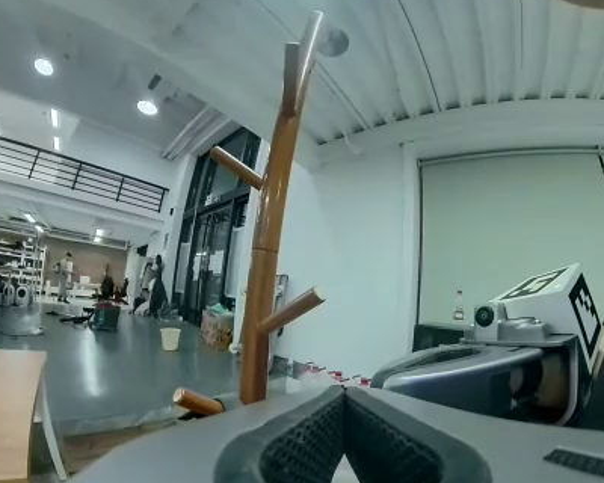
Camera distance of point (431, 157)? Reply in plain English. Its depth is about 2.07 m.
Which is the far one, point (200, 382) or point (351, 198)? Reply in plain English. Point (351, 198) is deeper.
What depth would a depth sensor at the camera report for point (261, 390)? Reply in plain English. I'd estimate 0.23 m.
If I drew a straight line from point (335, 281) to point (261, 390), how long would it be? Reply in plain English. It comes to 2.01 m.
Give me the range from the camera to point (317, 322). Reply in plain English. Depth: 2.19 m.
